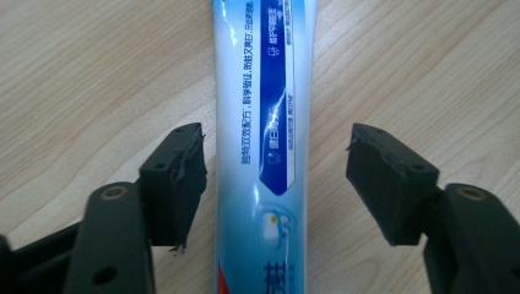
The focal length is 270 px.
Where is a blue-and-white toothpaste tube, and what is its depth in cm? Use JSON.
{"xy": [264, 27], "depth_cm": 11.8}
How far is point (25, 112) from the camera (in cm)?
13.1
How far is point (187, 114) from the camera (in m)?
0.136
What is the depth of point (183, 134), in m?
0.093
